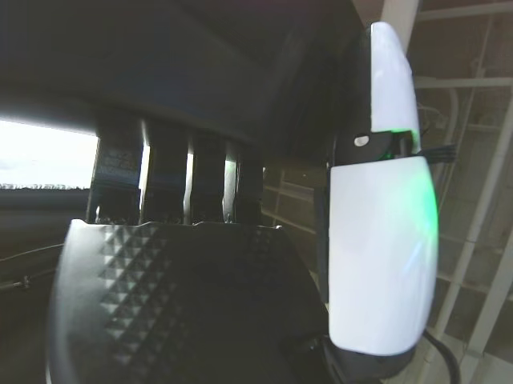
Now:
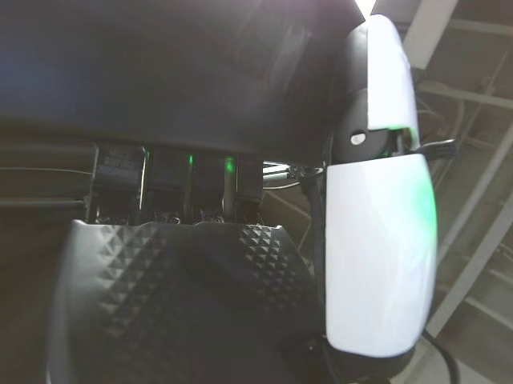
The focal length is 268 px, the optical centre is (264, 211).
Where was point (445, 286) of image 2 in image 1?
[483, 285]
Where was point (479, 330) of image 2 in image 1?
out of view
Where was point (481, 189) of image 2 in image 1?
[495, 175]
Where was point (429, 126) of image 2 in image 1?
[426, 121]
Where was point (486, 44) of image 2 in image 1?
[464, 27]
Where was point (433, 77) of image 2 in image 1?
[419, 72]
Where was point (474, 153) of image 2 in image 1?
[479, 139]
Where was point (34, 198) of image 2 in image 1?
out of view
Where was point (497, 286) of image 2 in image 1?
out of view
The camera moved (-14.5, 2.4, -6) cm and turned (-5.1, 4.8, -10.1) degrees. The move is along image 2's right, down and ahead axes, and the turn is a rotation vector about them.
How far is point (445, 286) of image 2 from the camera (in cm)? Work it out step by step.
Match in image 1: (483, 285)
Lens distortion: too large to triangulate
Depth: about 208.2 cm
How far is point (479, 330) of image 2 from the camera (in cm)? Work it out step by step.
Match in image 1: out of view, so can't triangulate
Depth: about 204.9 cm
